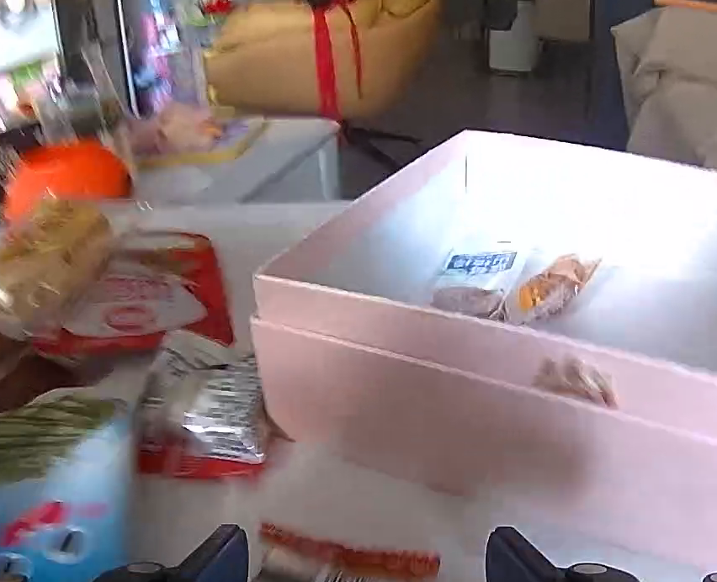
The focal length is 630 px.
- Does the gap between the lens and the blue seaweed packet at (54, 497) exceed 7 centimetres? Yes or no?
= Yes
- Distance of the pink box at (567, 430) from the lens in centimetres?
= 16.6
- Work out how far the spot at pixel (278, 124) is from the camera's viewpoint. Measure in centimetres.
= 116.5
